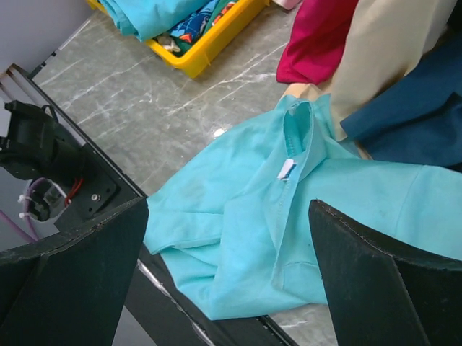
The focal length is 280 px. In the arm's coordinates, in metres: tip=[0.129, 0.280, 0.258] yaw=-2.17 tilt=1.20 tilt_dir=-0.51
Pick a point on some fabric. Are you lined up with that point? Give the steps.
Fabric: at (228, 230)
Spot straight below the gripper: (270, 237)
Error right in the picture ≈ -0.052 m
Error up in the picture ≈ 0.012 m
Picture right, in the arm's axes = (cos(yaw), sin(yaw)) = (cos(-2.17), sin(-2.17)) = (-0.564, -0.826)
Picture up, in the arm's axes = (-sin(yaw), cos(yaw)) = (0.826, -0.564)
Move = error right × picture right + error up × picture up = -0.052 × (-0.564, -0.826) + 0.012 × (0.826, -0.564) = (0.039, 0.036) m
Target = tip + move = (0.129, 0.280) + (0.039, 0.036) = (0.168, 0.316) m
Length of the move = √(0.039² + 0.036²) = 0.053 m
Lined up (within 0.02 m)? 0.053 ≥ 0.02, so no
